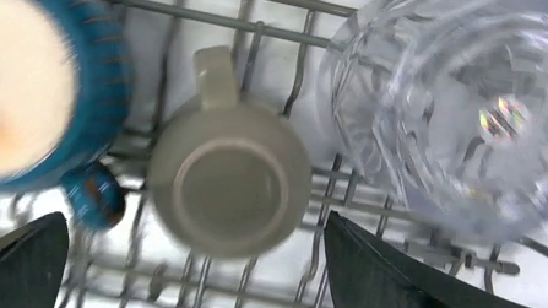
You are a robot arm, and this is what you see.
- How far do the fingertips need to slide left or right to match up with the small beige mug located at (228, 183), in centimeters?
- 1.1 cm right
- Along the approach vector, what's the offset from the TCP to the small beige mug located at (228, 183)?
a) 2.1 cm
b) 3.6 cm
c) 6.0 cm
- a) 2.1 cm
